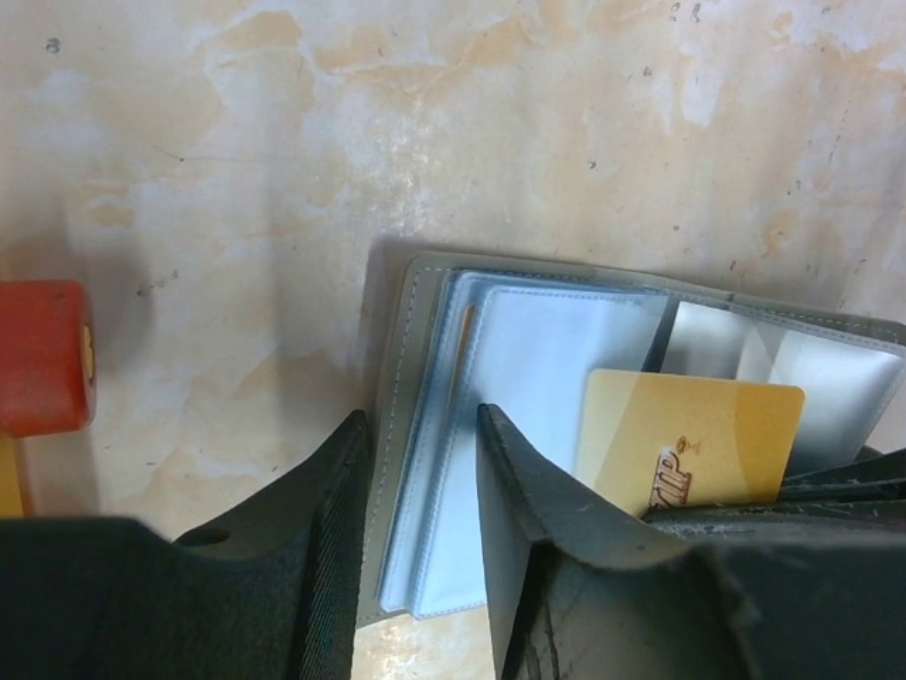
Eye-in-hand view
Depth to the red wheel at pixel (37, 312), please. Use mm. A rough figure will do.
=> 98 mm.
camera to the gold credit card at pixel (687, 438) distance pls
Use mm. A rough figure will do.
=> 164 mm.
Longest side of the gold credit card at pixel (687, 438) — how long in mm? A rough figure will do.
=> 54 mm.
